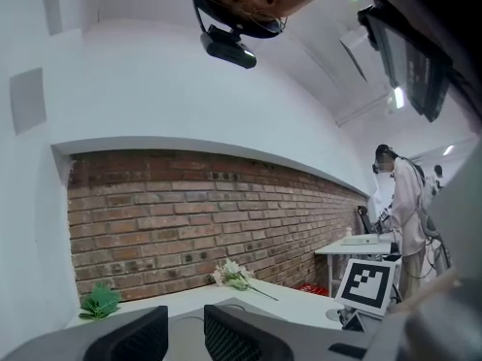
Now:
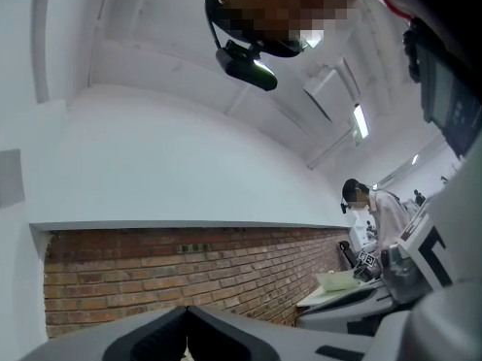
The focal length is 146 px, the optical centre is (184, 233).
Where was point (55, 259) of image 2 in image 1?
[80, 184]
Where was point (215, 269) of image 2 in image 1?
[244, 200]
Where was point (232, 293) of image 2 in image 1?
[259, 226]
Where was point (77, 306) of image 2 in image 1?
[105, 230]
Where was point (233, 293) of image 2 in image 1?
[260, 226]
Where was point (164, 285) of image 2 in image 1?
[195, 210]
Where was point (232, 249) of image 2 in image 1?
[261, 184]
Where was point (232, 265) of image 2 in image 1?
[260, 199]
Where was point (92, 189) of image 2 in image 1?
[120, 107]
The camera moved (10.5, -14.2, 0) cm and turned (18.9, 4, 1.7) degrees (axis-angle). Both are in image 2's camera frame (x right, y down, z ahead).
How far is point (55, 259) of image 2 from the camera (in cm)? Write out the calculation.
In image 1: (80, 184)
Lens distortion: too large to triangulate
Estimated depth ≈ 55.7 cm
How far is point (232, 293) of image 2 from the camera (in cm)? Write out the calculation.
In image 1: (259, 226)
Lens distortion: too large to triangulate
Estimated depth ≈ 81.8 cm
